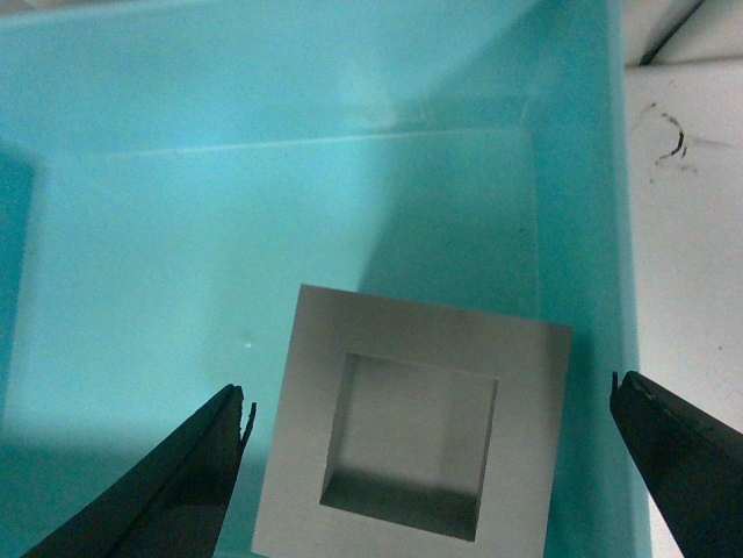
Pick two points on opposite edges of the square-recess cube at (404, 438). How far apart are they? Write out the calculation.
Real size ≈ 9.0 cm
Endpoints: (277, 419), (554, 461)
Size in pixels = sqrt((554 - 277)^2 + (461 - 419)^2) = 280 px
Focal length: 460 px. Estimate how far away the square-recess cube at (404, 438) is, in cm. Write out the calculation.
Distance from the camera = focal length * real size / size in pixels = 460 * 9.0 / 280 = 14.8 cm
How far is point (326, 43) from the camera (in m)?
0.18
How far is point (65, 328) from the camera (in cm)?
27.7
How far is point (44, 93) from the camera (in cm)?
21.9
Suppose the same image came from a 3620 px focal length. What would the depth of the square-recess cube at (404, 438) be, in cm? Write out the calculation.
Distance from the camera = focal length * real size / size in pixels = 3620 * 9.0 / 280 = 116.4 cm
